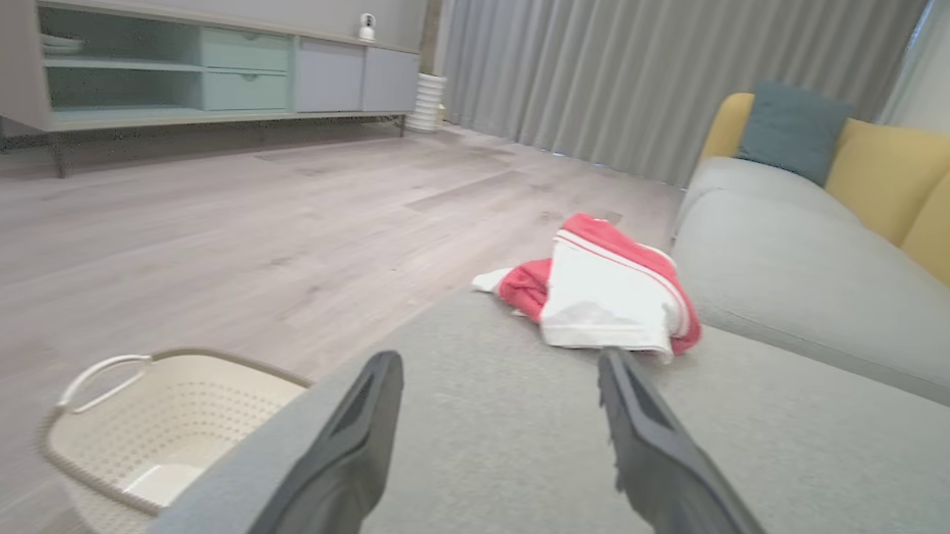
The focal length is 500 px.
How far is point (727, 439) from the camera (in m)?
0.339
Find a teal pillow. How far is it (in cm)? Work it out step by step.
Position in the image: (798, 119)
Opposite edges: (749, 116), (835, 145)
Size in the image = √((835 − 749)² + (145 − 116)²) = 91 px
Actual size ≈ 43.7 cm
Distance from the camera = focal length × actual size / size in the image = 500 × 43.7 / 91 = 240.1 cm
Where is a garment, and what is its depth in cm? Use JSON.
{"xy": [604, 298], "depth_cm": 40.6}
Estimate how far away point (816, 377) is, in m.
0.452
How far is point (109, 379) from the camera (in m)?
0.605
